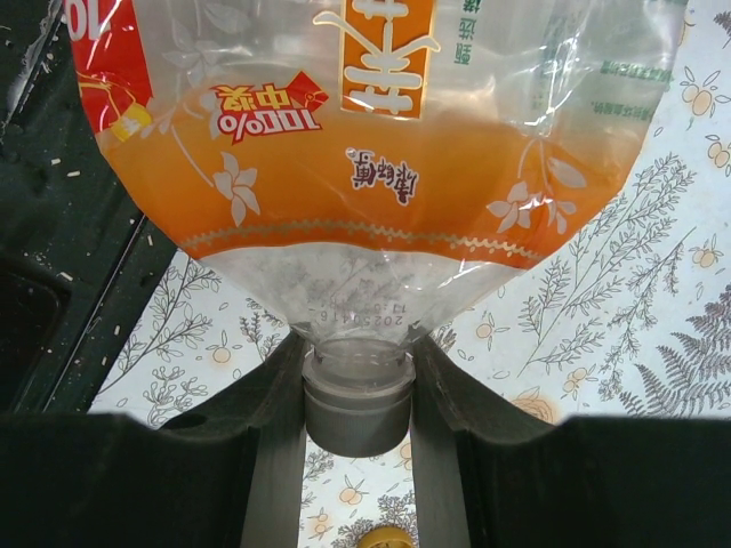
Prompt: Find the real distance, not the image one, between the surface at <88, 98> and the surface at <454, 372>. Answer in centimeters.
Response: approx. 9.4 centimeters

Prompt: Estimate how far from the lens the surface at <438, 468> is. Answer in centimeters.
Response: approx. 8.7 centimeters

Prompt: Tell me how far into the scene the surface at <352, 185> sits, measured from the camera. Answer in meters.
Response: approx. 0.088 meters

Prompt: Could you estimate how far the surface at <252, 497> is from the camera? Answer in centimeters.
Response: approx. 6.7 centimeters

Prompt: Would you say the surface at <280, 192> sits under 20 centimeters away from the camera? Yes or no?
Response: yes

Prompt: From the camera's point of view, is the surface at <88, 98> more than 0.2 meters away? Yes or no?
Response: no

